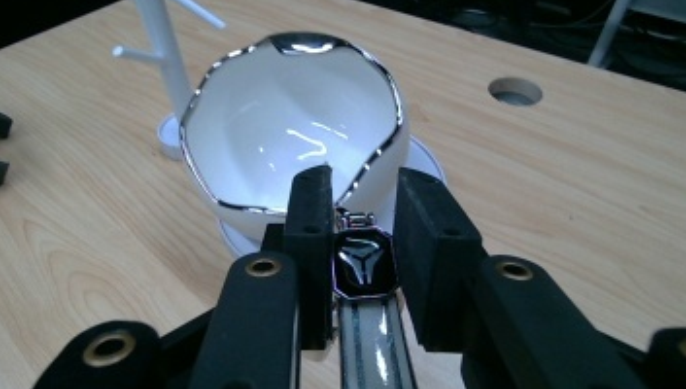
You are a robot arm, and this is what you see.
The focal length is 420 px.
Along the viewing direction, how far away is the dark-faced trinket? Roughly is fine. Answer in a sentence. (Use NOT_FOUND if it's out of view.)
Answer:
It's about 0.10 m away.
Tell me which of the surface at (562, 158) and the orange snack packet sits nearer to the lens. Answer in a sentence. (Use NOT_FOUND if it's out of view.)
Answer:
NOT_FOUND
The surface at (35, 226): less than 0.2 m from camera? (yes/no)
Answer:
no
